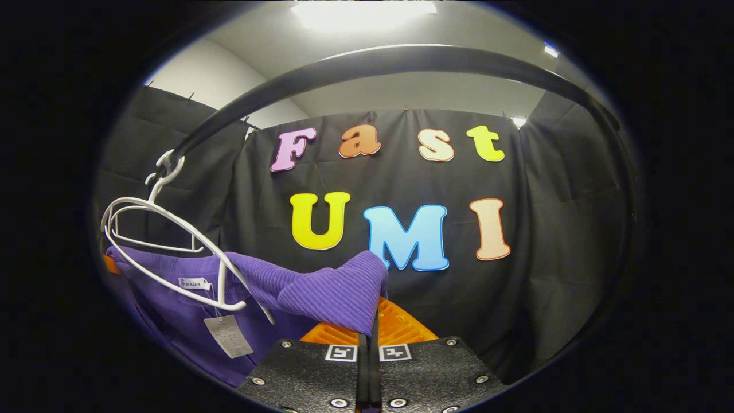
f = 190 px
**Question:** What's the distance to the spot at x=425, y=101 from the camera position? No need to be exact.
**Answer:** 2.5 m

**Question:** The spot at x=436, y=78 is how far from the camera? No need to be exact.
**Answer:** 1.9 m

**Question:** What's the depth of the spot at x=315, y=96 in this frame? No need to be exact.
**Answer:** 2.4 m

**Question:** Compare the depth of the spot at x=380, y=326 and the spot at x=247, y=312. Which is farther?
**Answer:** The spot at x=247, y=312

